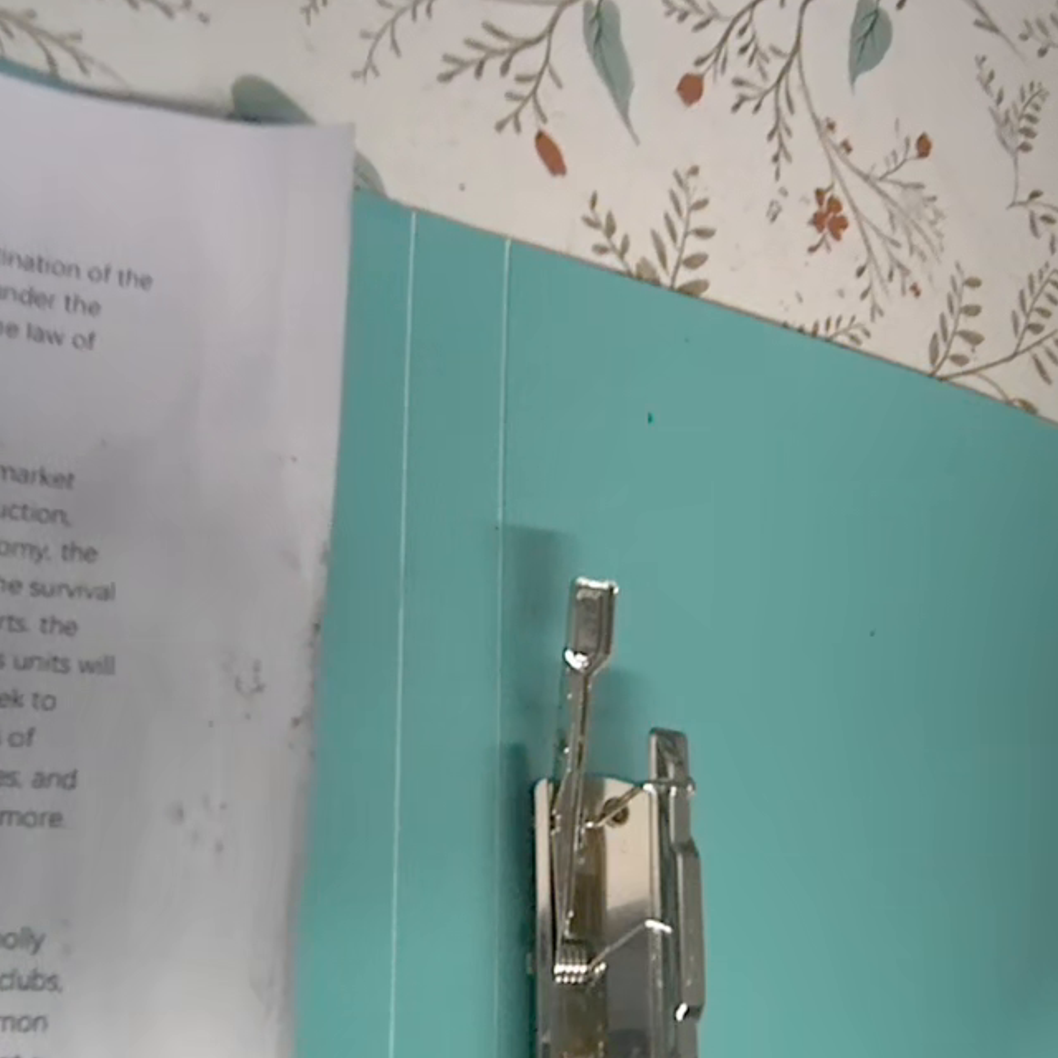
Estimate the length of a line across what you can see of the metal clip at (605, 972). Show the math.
Actual size: about 3.0 cm
Edges: (536, 972), (703, 972)
Apparent size = 703 - 536 = 167 px
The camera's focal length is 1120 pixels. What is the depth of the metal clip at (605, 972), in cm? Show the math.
Depth = focal length * actual size / apparent size = 1120 * 3.0 / 167 = 20.1 cm
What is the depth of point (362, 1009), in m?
0.192
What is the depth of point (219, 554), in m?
0.177
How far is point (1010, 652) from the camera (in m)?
0.297
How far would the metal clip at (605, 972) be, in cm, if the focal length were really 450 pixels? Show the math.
Depth = focal length * actual size / apparent size = 450 * 3.0 / 167 = 8.1 cm
